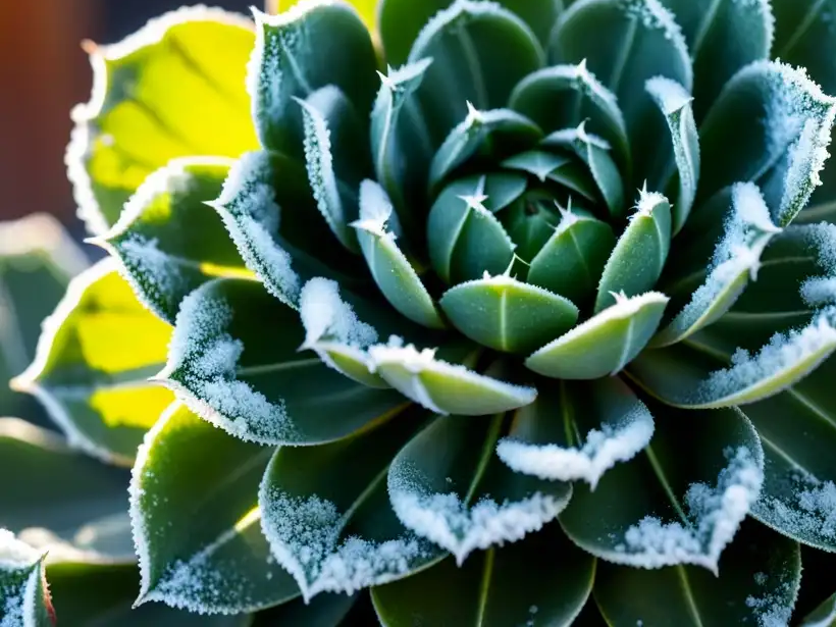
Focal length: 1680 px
Question: As seen in the photo, which lies farther from the camera: point x=8, y=481 or point x=559, y=498? Answer in JSON.
Answer: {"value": "point x=8, y=481"}

Question: Please verify whether the lens is less than 92 mm from point x=581, y=464. Answer in JSON.
Answer: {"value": false}

Question: What's the distance between the small inner leaf @ x=770, y=137 and the green leaf @ x=772, y=323? Answer in mm. Answer in JSON.
Answer: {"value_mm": 23}

Question: How far is point x=559, y=498 away from point x=581, y=464? Answer in mm. Answer in JSON.
Answer: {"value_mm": 11}

Question: Let me know the depth of the small inner leaf @ x=770, y=137. Answer in mm. Answer in JSON.
Answer: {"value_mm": 204}

Question: please estimate depth for the green leaf @ x=772, y=323
Answer in mm. Answer in JSON.
Answer: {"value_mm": 204}

Question: Camera-to-point x=517, y=333 range? Answer in mm. Answer in JSON.
Answer: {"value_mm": 199}

